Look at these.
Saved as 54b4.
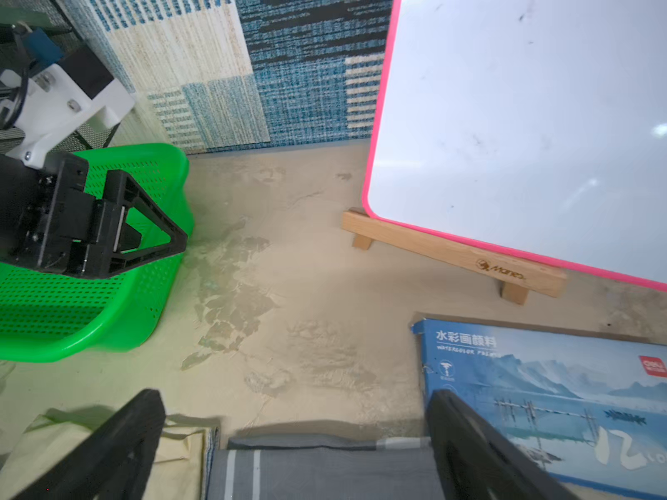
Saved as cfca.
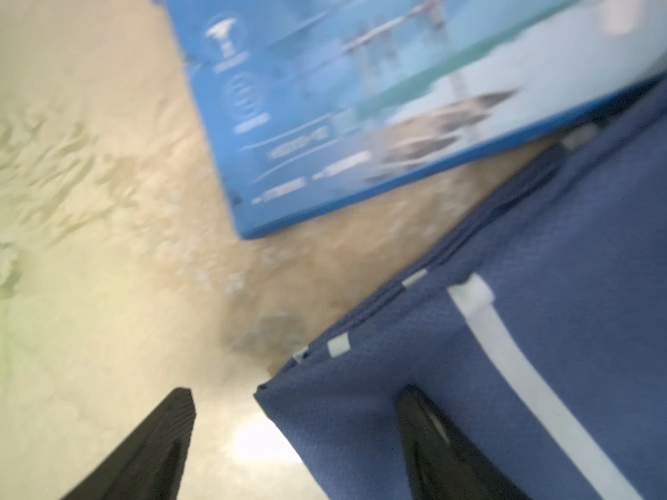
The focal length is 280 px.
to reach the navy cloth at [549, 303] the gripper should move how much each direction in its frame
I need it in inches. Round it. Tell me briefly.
Go 3 in to the right, 1 in up and 0 in forward.
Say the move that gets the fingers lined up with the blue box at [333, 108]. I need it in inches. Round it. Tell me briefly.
It needs 0 in to the right and 3 in up.
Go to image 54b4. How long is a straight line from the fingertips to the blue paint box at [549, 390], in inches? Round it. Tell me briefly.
My estimate: 9 in.
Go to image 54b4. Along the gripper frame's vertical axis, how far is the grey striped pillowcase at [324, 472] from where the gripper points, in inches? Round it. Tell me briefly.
6 in down in the tool frame.
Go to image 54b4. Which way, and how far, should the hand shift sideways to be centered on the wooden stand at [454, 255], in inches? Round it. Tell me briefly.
Something like 6 in to the right.
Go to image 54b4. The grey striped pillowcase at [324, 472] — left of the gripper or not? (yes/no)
No
